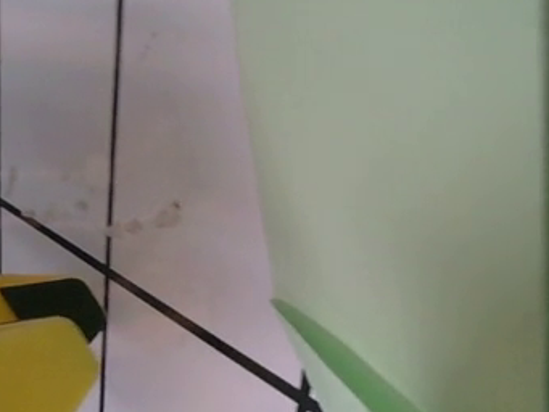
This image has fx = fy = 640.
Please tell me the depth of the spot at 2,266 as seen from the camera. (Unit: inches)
11.9
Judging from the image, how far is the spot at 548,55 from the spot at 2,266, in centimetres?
26.6
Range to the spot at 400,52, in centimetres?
12.6
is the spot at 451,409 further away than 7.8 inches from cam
no
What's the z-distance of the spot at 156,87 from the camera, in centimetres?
19.5
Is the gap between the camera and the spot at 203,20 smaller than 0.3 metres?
yes
